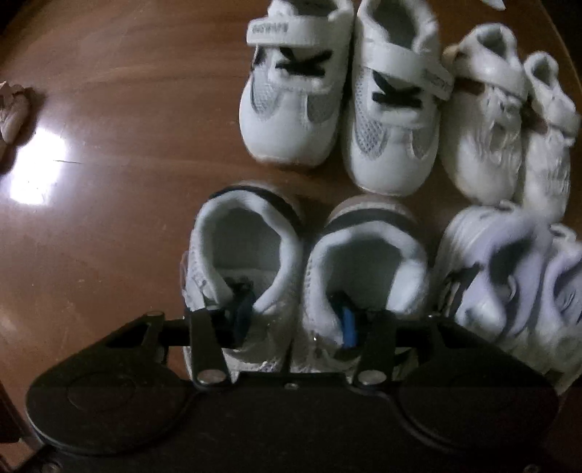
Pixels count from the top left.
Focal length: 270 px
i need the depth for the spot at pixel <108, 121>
224 millimeters
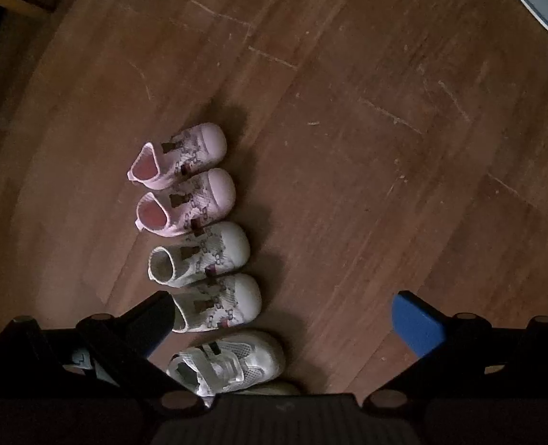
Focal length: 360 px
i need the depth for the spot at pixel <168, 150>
458 millimeters
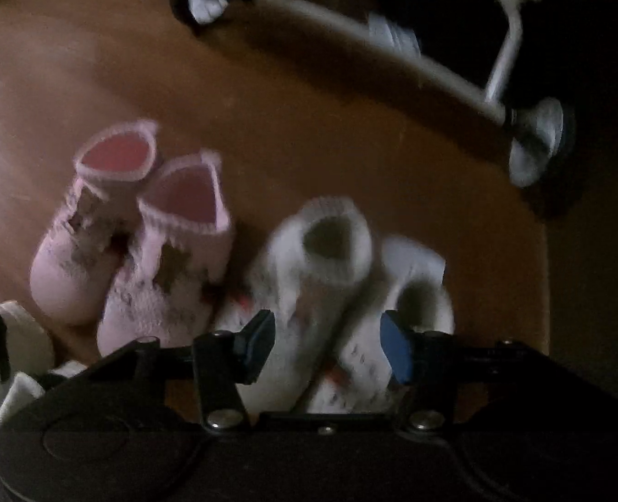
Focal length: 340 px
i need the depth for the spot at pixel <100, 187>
167 millimeters
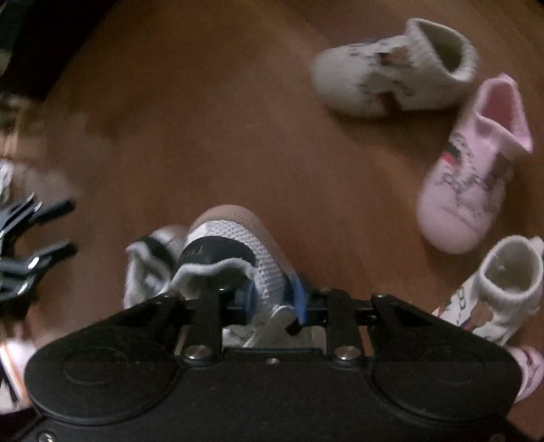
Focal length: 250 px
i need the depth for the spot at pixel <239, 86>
283 millimeters
